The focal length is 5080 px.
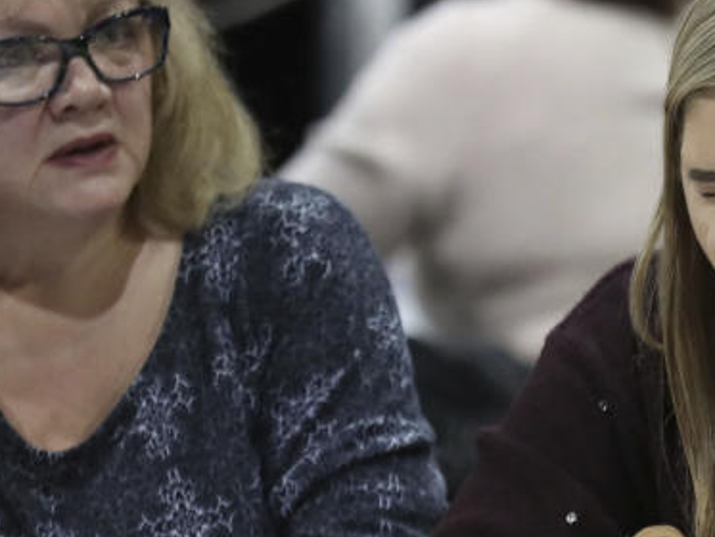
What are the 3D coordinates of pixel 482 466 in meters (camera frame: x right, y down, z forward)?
(0.10, 0.16, 4.21)

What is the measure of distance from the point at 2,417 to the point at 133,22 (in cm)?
36

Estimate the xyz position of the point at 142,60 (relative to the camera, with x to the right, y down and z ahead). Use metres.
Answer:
(-0.19, -0.18, 4.47)

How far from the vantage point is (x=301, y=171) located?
23.9 ft

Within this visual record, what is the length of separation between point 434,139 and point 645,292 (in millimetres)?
3007

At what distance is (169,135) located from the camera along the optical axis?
464 centimetres

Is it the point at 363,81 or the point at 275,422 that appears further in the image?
the point at 363,81

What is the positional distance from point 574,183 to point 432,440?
101 inches

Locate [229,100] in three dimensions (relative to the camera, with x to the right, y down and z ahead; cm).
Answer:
(-12, -16, 474)

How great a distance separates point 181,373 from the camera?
14.9 ft

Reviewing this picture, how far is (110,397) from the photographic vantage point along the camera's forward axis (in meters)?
4.56

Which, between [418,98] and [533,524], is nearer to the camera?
[533,524]

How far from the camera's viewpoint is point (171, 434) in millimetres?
4519

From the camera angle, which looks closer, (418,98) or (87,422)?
(87,422)

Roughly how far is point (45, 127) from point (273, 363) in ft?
1.11

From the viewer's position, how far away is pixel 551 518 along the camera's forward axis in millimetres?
4119

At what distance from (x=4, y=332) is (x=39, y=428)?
11cm

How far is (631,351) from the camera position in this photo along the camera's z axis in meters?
4.19

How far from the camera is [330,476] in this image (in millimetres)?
4503

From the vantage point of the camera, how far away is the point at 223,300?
4594mm

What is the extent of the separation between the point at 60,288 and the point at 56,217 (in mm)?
72
